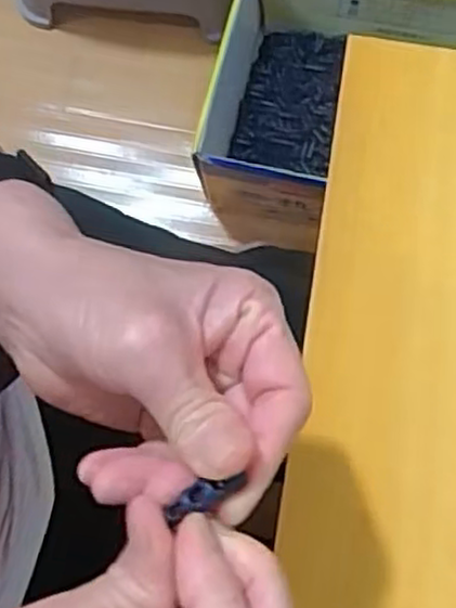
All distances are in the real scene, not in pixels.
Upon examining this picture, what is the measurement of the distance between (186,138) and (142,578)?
2.595 feet

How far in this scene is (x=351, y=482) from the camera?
14.82 inches

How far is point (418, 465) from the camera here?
374 millimetres

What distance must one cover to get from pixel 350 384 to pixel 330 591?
0.09m

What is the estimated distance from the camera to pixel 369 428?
0.38m

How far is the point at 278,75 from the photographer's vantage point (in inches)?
35.38

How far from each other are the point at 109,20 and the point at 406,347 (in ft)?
2.47

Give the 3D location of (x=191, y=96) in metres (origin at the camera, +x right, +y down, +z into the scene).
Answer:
(-0.050, -0.281, 0.992)

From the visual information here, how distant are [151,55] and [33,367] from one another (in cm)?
80.3

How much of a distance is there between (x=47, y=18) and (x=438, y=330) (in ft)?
2.55

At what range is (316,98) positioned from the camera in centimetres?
86.2

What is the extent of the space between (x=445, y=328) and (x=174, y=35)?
713mm

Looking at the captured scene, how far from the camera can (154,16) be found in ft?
3.18

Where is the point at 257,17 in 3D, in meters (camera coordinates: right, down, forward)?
(0.036, -0.358, 0.898)

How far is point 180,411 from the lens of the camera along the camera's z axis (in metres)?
0.23

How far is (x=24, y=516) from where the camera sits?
14.89 inches

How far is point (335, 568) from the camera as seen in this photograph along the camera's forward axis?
0.37m

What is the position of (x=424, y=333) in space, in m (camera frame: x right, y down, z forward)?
(0.102, 0.014, 0.393)

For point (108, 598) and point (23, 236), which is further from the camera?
point (23, 236)
